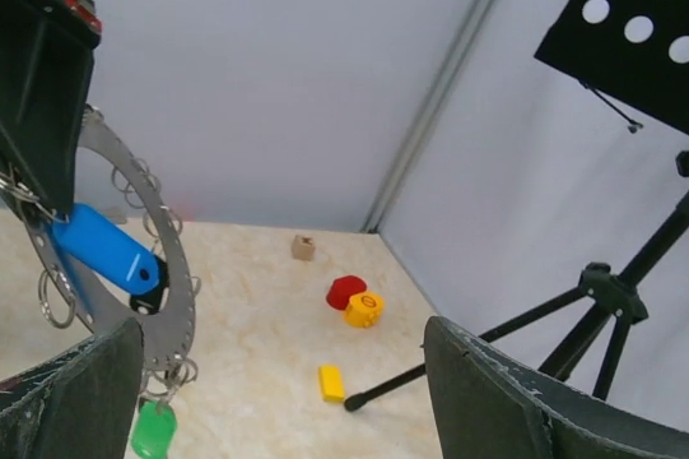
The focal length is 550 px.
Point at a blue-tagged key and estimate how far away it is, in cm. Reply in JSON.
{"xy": [89, 236], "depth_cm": 20.9}
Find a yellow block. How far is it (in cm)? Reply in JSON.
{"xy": [330, 375], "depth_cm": 70.1}
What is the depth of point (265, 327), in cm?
74.8
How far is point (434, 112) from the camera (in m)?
0.968
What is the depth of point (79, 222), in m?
0.208
